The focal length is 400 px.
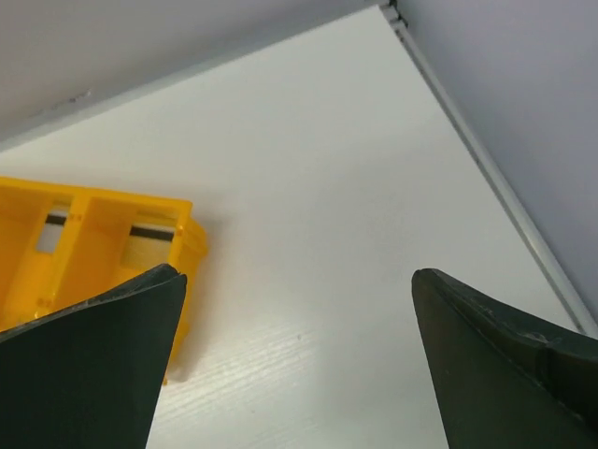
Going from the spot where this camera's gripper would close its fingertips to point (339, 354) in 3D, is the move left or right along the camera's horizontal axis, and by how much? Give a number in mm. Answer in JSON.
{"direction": "right", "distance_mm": 43}

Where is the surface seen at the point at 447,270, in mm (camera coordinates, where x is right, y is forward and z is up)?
(161, 436, -50)

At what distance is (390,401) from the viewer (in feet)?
1.315

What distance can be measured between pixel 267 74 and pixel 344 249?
26.5 cm

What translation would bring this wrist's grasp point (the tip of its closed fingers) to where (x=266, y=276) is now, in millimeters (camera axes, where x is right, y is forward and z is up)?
(-36, 305, -41)

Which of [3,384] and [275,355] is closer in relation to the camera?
[3,384]

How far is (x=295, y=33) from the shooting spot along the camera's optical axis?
566 millimetres

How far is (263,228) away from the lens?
1.553ft

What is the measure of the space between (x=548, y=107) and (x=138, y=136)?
1.565 ft

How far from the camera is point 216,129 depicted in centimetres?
52.5

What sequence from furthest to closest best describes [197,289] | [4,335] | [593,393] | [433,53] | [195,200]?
[433,53] → [195,200] → [197,289] → [4,335] → [593,393]

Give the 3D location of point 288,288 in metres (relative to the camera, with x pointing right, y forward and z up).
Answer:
(-0.012, 0.448, -0.071)

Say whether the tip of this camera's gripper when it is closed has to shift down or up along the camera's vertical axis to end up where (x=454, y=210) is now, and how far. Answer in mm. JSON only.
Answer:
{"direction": "up", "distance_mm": 34}

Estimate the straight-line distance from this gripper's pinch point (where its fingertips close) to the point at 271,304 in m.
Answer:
0.304

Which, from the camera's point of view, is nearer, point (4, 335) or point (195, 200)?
point (4, 335)

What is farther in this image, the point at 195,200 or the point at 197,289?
the point at 195,200

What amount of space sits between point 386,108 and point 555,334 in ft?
1.529

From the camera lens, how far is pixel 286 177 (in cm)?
49.3

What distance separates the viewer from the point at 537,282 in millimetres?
422

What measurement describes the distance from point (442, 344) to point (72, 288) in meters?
0.392

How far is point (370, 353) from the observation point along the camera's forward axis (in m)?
0.417

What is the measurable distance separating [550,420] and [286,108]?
49.7cm

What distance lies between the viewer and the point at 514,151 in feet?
1.487

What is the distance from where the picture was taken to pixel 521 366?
7.5 centimetres

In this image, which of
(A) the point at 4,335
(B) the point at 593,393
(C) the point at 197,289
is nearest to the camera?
(B) the point at 593,393

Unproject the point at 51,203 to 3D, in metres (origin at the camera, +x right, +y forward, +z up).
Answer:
(-0.280, 0.458, 0.024)

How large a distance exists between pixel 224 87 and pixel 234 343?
33.4 centimetres
